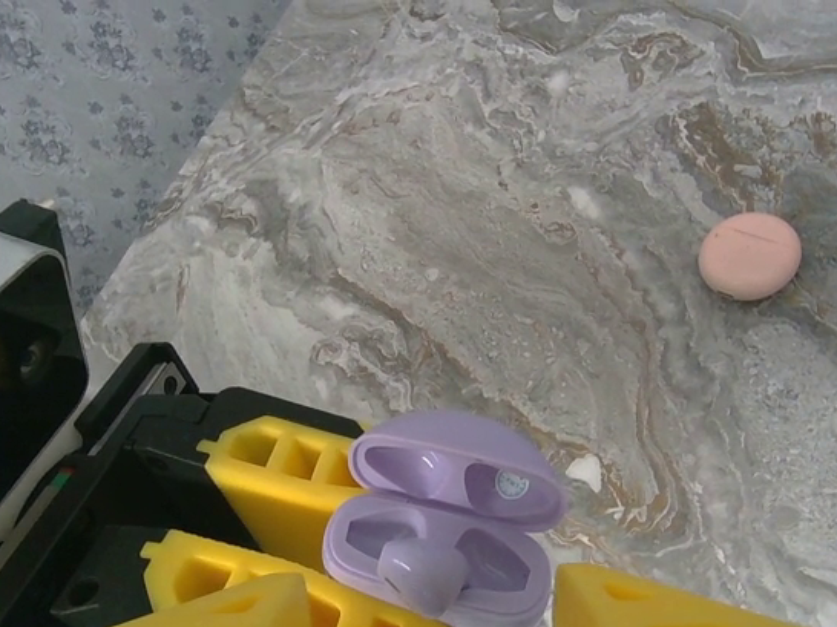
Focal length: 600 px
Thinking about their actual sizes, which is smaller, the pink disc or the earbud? earbud
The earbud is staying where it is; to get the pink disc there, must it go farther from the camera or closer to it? closer
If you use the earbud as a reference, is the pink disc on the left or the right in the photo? right
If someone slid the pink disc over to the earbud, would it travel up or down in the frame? down
